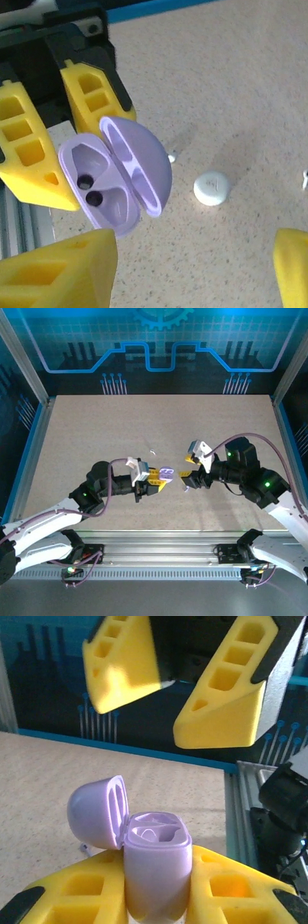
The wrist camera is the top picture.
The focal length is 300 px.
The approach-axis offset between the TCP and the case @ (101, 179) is 38 mm.
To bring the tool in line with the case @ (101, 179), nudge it left.
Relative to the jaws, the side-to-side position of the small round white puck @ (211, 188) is 26 mm right.
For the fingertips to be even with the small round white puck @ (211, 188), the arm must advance 258 mm.
